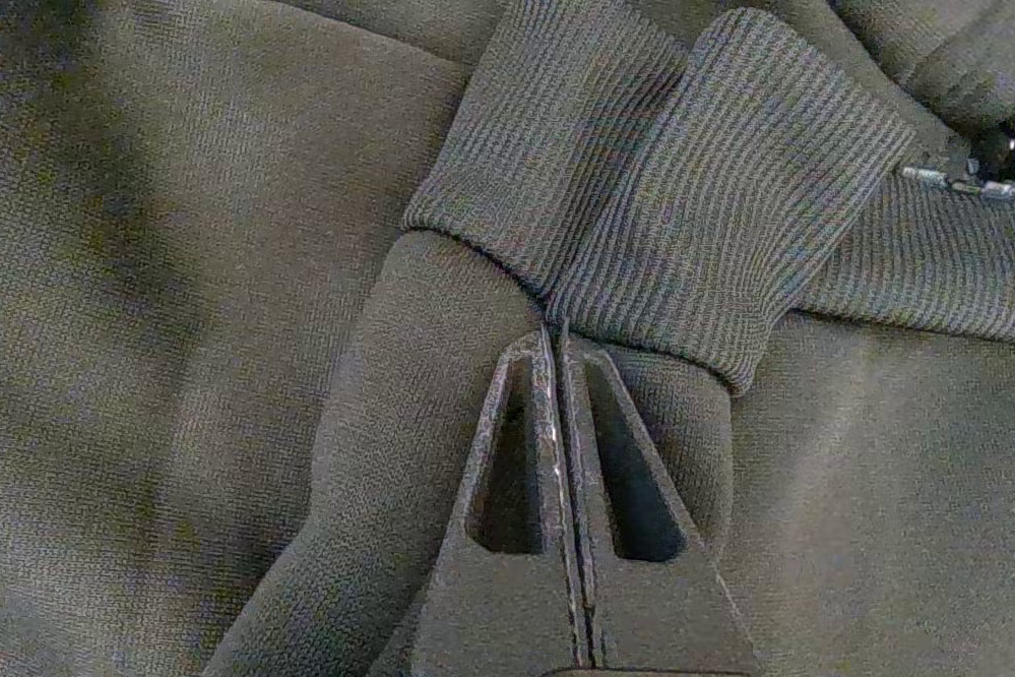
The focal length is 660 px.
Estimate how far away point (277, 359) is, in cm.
13.2
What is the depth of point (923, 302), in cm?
14.3
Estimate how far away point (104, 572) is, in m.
0.113
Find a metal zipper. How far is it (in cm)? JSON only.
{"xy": [959, 182], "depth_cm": 15.9}
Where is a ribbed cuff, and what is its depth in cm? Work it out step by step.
Pixel: (654, 182)
Endpoints: (639, 148), (818, 270)
Apparent size = √((818 - 639)² + (270 - 148)²) = 217 px
Actual size ≈ 4.3 cm
Distance from the camera = focal length × actual size / apparent size = 660 × 4.3 / 217 = 13.1 cm
